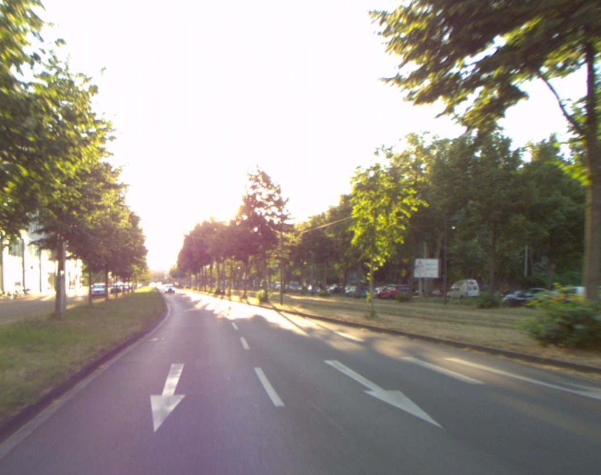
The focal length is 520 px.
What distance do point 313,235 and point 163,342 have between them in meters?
47.1

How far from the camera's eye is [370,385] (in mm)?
8749

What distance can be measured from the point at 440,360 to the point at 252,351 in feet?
13.6

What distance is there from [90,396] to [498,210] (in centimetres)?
2767

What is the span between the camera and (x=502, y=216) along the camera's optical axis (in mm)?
33311

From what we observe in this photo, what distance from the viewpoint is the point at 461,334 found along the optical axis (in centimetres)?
1598

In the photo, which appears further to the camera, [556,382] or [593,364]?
[593,364]

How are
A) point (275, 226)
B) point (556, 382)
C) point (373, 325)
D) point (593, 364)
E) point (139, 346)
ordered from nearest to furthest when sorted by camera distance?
1. point (556, 382)
2. point (593, 364)
3. point (139, 346)
4. point (373, 325)
5. point (275, 226)

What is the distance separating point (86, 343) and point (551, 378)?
374 inches

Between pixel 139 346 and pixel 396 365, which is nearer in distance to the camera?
pixel 396 365

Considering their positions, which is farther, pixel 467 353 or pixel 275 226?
pixel 275 226

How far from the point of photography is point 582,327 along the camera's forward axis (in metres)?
11.2

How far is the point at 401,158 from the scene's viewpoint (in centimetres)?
4348

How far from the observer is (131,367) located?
33.1 ft

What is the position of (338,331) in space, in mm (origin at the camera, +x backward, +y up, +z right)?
(-18134, -3196, 1031)

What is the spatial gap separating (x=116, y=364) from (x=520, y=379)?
7535mm

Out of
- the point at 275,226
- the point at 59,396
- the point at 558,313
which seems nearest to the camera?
the point at 59,396

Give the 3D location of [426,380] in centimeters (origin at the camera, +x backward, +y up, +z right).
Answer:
(-943, -244, 199)

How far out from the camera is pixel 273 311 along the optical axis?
97.6ft

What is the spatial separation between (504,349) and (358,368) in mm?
3619

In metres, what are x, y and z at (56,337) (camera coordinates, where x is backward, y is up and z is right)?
(-12.95, -2.67, -6.66)

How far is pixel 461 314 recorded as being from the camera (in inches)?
1125

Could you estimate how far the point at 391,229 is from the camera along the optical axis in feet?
68.7
